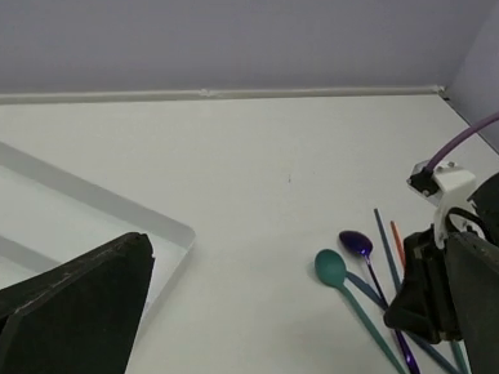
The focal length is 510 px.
Prompt: how much distance between gripper fingers and the teal spoon located at (332, 270)
Options: 17.7 inches | 26.9 inches | 11.6 inches | 7.6 inches
Response: 17.7 inches

